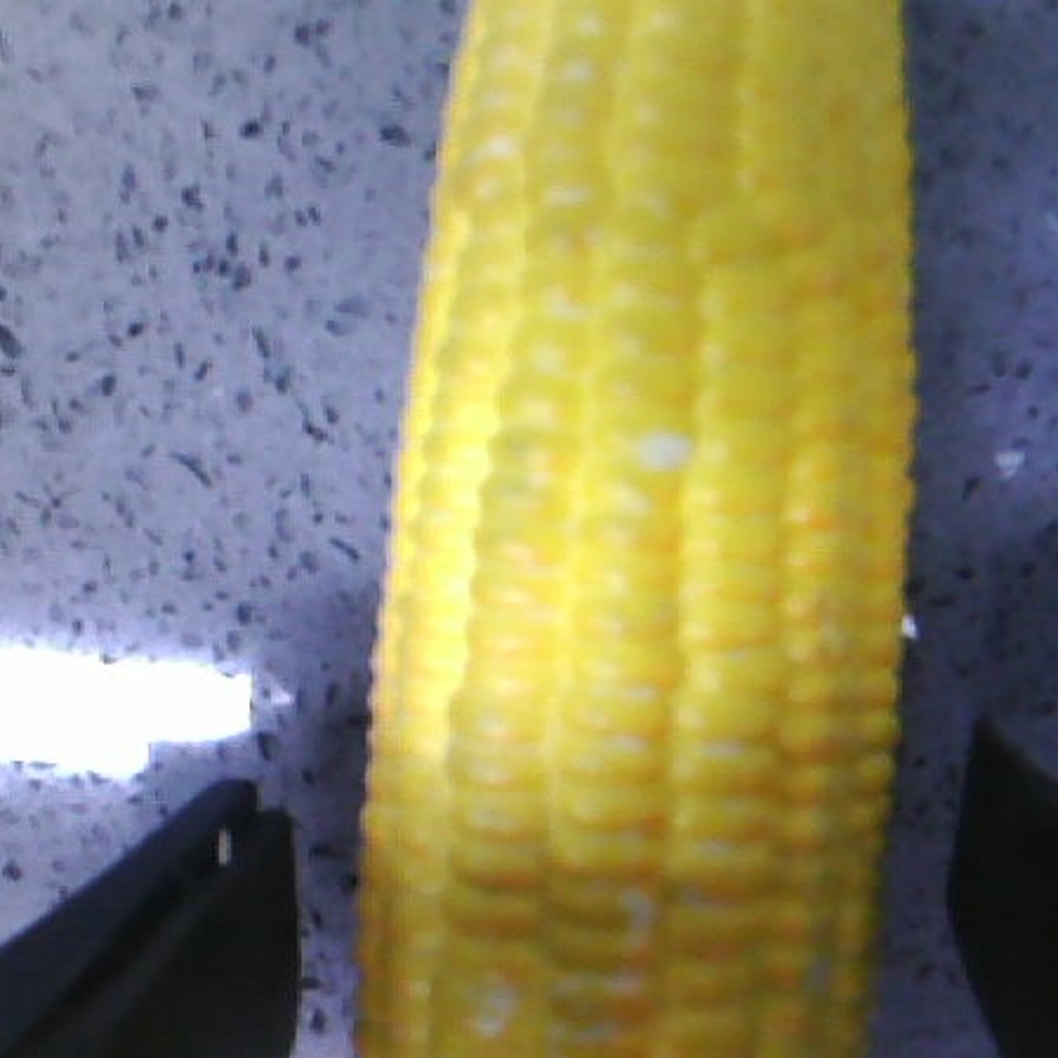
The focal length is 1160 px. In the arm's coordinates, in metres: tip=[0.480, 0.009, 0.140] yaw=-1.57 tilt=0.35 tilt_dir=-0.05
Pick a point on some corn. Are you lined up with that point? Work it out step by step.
Corn: pixel (642, 630)
Where the gripper would land: (625, 856)
Offset right in the picture ≈ 0.000 m
Offset up in the picture ≈ 0.025 m
Picture right, in the arm's axes = (cos(yaw), sin(yaw)) = (cos(-1.57), sin(-1.57)) = (0.001, -1.000)
Picture up, in the arm's axes = (-sin(yaw), cos(yaw)) = (1.000, 0.001)
Move = offset right × picture right + offset up × picture up = 0.000 × (0.001, -1.000) + 0.025 × (1.000, 0.001) = (0.025, 0.000) m
Target = tip + move = (0.480, 0.009) + (0.025, 0.000) = (0.505, 0.009) m
Distance to move = √(0.025² + 0.000²) = 0.025 m
Lined up (within 0.02 m)? 0.025 ≥ 0.02, so no
